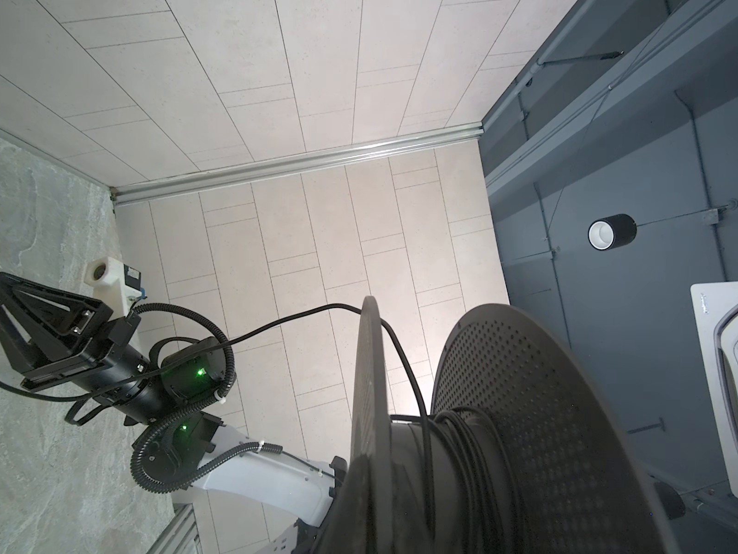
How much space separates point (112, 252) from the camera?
68.2cm

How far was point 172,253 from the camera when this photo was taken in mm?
792

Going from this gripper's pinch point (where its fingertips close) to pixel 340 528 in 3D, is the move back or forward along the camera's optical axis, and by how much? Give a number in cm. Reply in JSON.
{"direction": "back", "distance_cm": 2.8}

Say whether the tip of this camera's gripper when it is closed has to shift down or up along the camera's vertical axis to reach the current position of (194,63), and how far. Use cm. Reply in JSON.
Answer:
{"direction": "up", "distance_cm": 36.2}

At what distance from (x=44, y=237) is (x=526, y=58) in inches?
37.16

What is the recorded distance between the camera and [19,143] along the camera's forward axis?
21.06 inches

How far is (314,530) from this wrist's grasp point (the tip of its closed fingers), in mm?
381

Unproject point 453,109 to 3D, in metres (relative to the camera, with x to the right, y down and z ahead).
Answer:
(0.207, -0.381, 0.778)

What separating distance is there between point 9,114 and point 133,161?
0.637ft

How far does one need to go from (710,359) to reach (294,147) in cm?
192.0

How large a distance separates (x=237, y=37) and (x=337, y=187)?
411 millimetres

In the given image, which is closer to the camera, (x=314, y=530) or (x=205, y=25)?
(x=314, y=530)

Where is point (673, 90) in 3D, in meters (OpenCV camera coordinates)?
(2.032, -1.153, 2.127)

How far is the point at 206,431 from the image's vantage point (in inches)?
15.40

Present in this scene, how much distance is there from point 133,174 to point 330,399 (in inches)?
27.21

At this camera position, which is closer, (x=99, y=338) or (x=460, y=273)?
(x=99, y=338)

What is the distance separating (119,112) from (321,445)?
79.0 centimetres

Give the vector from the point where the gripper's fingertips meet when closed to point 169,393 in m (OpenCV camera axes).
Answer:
(-0.231, 0.070, 0.263)

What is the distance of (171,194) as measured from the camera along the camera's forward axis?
800mm

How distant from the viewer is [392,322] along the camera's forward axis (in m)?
0.845

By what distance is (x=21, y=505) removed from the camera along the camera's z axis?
384 millimetres

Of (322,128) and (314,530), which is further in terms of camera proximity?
(322,128)

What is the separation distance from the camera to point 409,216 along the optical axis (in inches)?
34.36

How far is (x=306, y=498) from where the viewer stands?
0.385 metres

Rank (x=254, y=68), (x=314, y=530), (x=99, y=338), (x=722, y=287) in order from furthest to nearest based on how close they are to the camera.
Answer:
(x=722, y=287) > (x=254, y=68) > (x=314, y=530) > (x=99, y=338)

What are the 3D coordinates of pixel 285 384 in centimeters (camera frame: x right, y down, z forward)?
(-22.0, 26.5, 79.9)

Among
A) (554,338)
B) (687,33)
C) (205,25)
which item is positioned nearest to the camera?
(554,338)
